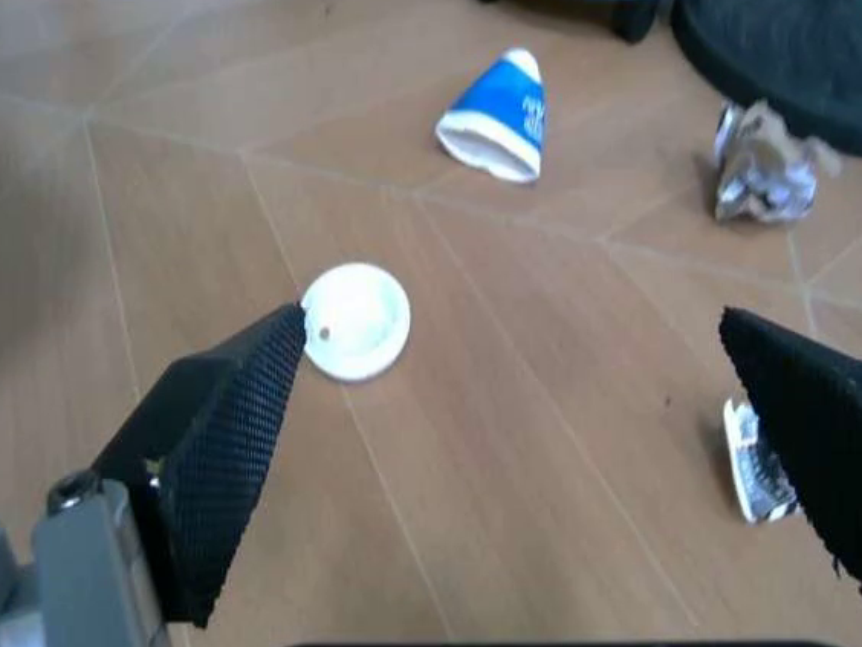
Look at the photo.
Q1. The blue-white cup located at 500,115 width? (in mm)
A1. 120 mm

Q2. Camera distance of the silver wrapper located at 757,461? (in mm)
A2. 373 mm

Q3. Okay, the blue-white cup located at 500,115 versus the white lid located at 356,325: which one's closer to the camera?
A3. the white lid

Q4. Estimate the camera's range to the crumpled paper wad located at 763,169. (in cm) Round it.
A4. 49 cm

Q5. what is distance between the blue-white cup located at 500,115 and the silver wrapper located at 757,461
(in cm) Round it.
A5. 35 cm

